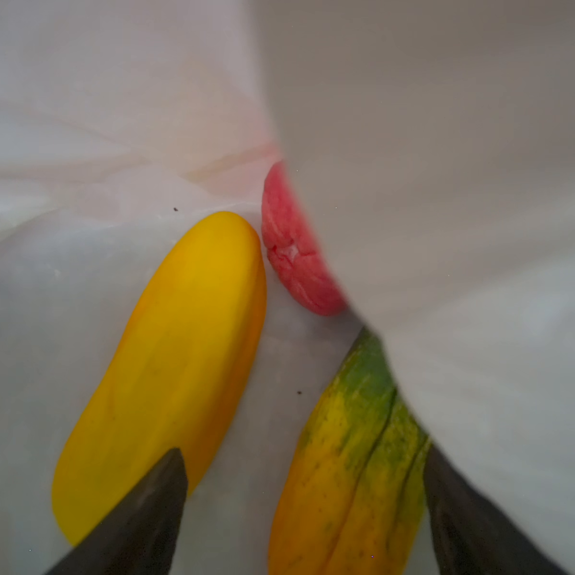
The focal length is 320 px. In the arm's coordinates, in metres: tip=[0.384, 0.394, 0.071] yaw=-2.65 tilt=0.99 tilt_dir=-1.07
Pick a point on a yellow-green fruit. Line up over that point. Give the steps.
Yellow-green fruit: at (357, 473)
Going straight down, the gripper lands at: (301, 471)
Offset right in the picture ≈ 0.020 m
Offset up in the picture ≈ -0.001 m
Picture right, in the arm's axes = (cos(yaw), sin(yaw)) = (cos(-2.65), sin(-2.65)) = (-0.882, -0.472)
Picture up, in the arm's axes = (-sin(yaw), cos(yaw)) = (0.472, -0.882)
Move = offset right × picture right + offset up × picture up = 0.020 × (-0.882, -0.472) + (-0.001) × (0.472, -0.882) = (-0.018, -0.009) m
Target = tip + move = (0.384, 0.394) + (-0.018, -0.009) = (0.366, 0.385) m
Length of the move = √((-0.018)² + (-0.009)²) = 0.02012 m
Lined up before the move (within 0.02 m)? 0.02012 ≥ 0.02, so no
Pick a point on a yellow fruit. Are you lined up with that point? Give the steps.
Yellow fruit: at (178, 357)
Going straight down, the gripper lands at: (301, 471)
Offset right in the picture ≈ -0.046 m
Offset up in the picture ≈ 0.034 m
Picture right, in the arm's axes = (cos(yaw), sin(yaw)) = (cos(-2.65), sin(-2.65)) = (-0.882, -0.472)
Picture up, in the arm's axes = (-sin(yaw), cos(yaw)) = (0.472, -0.882)
Move = offset right × picture right + offset up × picture up = -0.046 × (-0.882, -0.472) + 0.034 × (0.472, -0.882) = (0.057, -0.008) m
Target = tip + move = (0.384, 0.394) + (0.057, -0.008) = (0.441, 0.386) m
Length of the move = √(0.057² + (-0.008)²) = 0.058 m
Lined up (within 0.02 m)? 0.058 ≥ 0.02, so no
